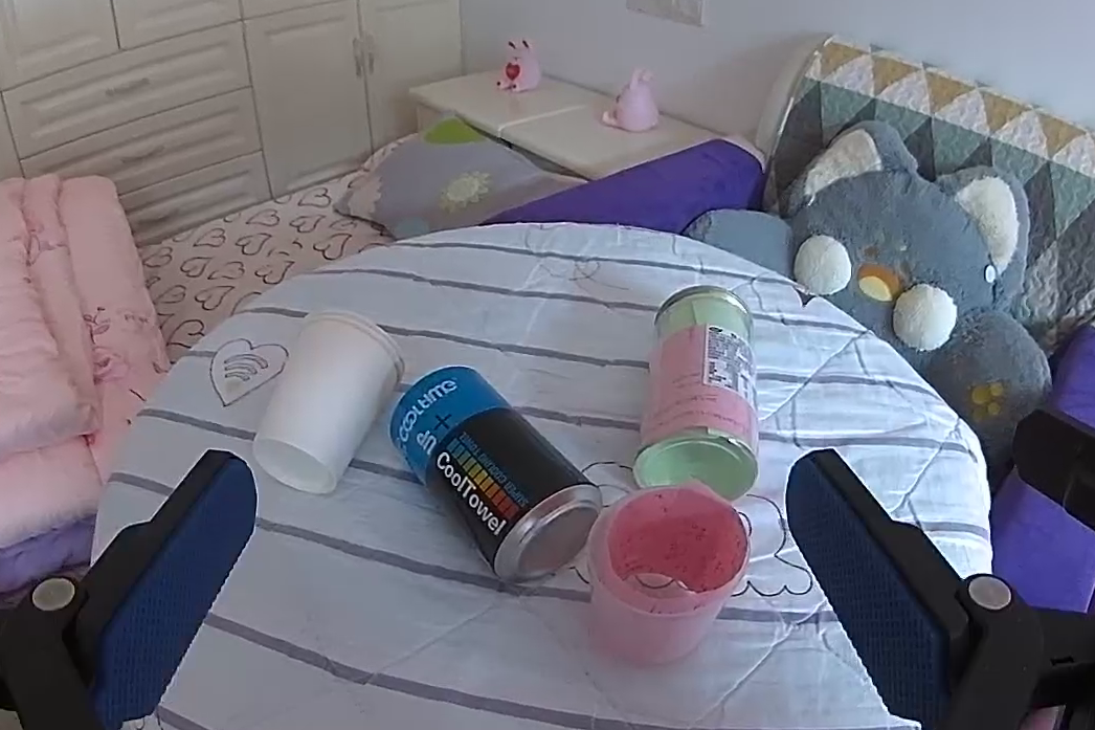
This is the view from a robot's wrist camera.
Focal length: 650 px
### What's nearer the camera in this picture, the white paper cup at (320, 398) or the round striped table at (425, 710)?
In the comparison between the white paper cup at (320, 398) and the round striped table, the closer to the camera is the round striped table.

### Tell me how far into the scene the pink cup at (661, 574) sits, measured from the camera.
The estimated depth of the pink cup at (661, 574) from the camera is 0.292 meters.

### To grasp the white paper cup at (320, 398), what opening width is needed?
Edge to edge, the white paper cup at (320, 398) spans 0.064 meters.

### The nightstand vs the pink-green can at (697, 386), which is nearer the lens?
Between the pink-green can at (697, 386) and the nightstand, the nearer to the camera turns out to be the pink-green can.

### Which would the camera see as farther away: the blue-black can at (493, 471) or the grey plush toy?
Of the blue-black can at (493, 471) and the grey plush toy, the one farther from the camera is the grey plush toy.

